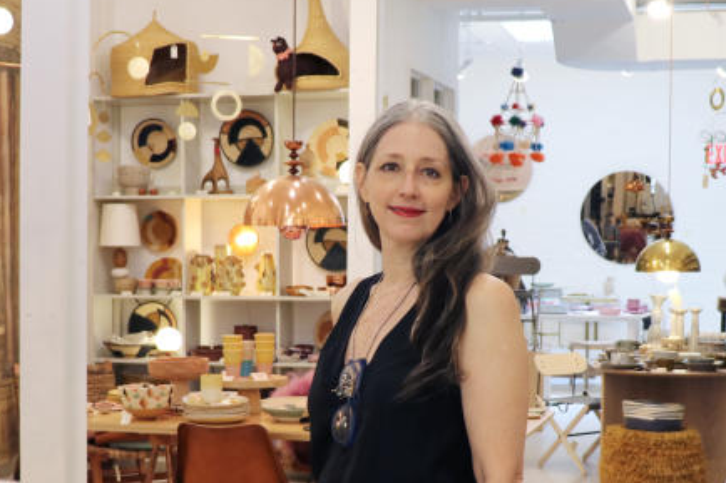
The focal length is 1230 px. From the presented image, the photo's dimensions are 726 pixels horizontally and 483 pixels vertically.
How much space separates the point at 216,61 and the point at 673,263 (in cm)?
360

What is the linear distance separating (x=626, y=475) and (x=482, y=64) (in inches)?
381

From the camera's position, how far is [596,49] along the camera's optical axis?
11.8m

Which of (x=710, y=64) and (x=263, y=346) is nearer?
(x=263, y=346)

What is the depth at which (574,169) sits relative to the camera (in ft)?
51.7

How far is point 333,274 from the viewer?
902cm

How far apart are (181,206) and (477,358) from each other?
7.68 metres

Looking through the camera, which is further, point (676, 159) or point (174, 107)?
point (676, 159)

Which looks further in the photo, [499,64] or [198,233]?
[499,64]

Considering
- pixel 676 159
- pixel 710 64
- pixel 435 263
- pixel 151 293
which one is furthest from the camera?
pixel 676 159

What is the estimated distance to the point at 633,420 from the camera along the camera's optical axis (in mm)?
7651

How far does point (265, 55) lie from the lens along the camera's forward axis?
917 cm

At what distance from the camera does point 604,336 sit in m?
14.8

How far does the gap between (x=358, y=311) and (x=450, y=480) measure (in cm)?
38

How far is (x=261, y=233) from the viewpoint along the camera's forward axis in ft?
30.5

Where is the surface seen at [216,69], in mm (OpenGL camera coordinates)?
(-1097, 1284, -9423)

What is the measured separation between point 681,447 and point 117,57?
4946 millimetres

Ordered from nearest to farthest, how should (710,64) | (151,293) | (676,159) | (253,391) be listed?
(253,391) → (151,293) → (710,64) → (676,159)

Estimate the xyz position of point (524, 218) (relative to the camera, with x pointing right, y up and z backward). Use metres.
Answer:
(2.09, 0.30, -16.01)

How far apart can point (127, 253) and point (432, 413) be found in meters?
7.90

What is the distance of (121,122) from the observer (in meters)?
9.71

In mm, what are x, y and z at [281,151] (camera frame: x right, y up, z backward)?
(-600, 662, -9243)

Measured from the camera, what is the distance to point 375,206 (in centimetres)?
215
